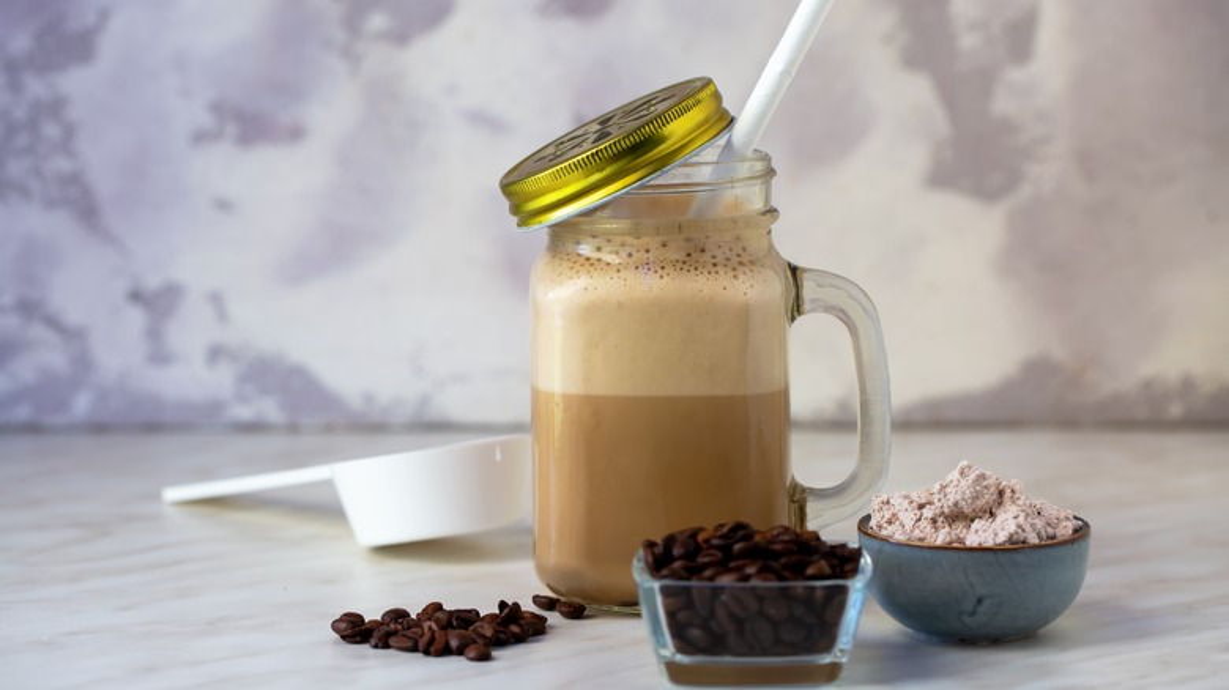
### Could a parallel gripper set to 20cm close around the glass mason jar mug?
Yes.

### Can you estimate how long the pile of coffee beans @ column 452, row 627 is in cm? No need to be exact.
7

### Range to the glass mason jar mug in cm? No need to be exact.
73

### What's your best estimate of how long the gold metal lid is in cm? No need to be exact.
7

